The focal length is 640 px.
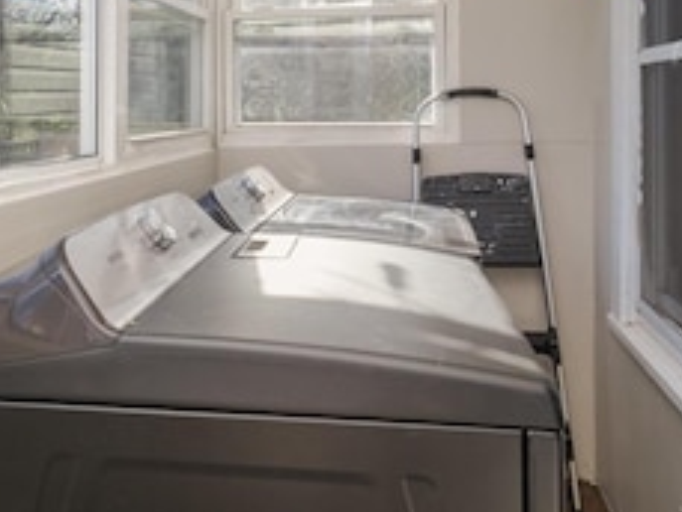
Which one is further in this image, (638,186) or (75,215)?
(638,186)

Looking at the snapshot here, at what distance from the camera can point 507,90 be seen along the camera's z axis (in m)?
2.47

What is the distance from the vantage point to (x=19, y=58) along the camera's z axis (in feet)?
4.62

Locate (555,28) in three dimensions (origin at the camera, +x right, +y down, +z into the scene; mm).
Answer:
(800, -904, 2397)

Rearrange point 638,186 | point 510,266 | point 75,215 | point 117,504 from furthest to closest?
1. point 510,266
2. point 638,186
3. point 75,215
4. point 117,504

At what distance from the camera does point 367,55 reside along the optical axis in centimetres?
259

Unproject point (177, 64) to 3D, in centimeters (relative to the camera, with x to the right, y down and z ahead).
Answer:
(-67, -79, 239)

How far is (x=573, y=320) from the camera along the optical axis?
264 centimetres

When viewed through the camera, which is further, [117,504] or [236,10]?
[236,10]

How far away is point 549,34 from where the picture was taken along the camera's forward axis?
240cm

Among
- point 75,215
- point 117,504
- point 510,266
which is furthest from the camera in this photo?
point 510,266

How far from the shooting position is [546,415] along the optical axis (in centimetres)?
85

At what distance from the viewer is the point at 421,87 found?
8.54ft

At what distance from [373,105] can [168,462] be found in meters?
2.01

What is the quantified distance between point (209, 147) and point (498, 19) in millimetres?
1263

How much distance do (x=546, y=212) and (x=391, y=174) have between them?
598mm

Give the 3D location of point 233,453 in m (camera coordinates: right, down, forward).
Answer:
(-0.14, 0.23, 0.87)

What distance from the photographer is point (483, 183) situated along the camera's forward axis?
98.6 inches

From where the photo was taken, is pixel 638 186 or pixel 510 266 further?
pixel 510 266

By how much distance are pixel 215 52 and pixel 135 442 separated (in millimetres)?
2101

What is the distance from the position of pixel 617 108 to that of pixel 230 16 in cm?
156

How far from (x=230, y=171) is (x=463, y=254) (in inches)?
56.1

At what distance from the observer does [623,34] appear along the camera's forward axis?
6.64 ft
